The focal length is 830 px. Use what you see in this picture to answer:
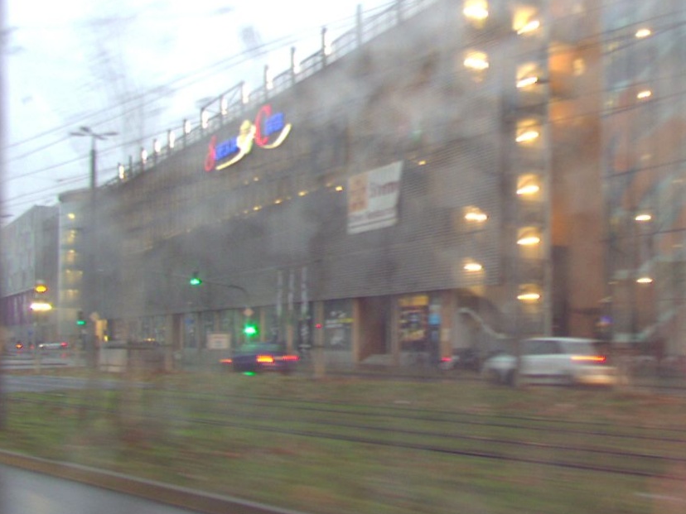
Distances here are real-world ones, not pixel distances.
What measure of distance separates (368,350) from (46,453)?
5053cm

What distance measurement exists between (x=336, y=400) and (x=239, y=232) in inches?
2266

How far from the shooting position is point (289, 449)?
430 inches

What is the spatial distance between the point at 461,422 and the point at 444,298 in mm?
34958

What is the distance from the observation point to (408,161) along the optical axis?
175 ft

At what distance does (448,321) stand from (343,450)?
3921 cm

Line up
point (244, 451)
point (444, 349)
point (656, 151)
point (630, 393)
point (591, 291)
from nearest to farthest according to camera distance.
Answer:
point (244, 451) → point (630, 393) → point (656, 151) → point (591, 291) → point (444, 349)

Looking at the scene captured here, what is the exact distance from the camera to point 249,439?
12427 mm

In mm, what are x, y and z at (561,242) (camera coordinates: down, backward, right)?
(-834, -49307, 13221)

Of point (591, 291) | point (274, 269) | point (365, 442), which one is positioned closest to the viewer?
point (365, 442)

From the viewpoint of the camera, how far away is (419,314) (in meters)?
52.5

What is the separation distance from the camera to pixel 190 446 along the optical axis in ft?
36.2

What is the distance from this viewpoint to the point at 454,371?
41.1m

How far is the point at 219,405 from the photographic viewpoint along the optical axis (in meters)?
20.7

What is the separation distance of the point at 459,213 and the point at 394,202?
5408 mm

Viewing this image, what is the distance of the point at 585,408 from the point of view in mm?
17792

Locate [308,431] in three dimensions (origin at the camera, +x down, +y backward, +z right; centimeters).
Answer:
(296, -1428, -58)

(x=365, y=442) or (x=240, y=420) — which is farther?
(x=240, y=420)

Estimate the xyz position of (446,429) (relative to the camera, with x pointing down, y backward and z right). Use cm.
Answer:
(303, -1474, 189)

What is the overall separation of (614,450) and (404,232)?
42589 millimetres

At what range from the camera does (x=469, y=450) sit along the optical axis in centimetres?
1153

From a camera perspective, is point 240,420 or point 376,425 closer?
point 376,425

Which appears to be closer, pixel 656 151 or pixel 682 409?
pixel 682 409
